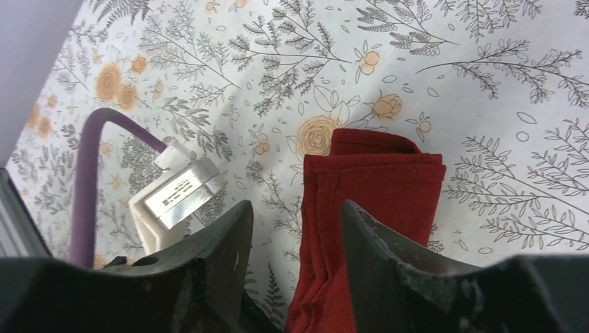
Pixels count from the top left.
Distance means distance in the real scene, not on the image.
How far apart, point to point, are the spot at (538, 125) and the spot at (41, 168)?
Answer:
About 544 millimetres
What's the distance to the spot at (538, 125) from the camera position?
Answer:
About 175 millimetres
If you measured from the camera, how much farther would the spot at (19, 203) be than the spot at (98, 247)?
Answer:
About 84 millimetres
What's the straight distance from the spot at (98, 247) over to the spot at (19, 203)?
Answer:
About 194 millimetres
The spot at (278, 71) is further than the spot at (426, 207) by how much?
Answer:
About 74 millimetres
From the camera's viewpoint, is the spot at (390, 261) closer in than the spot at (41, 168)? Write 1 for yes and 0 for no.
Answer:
1
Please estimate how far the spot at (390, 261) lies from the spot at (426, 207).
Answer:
About 118 millimetres
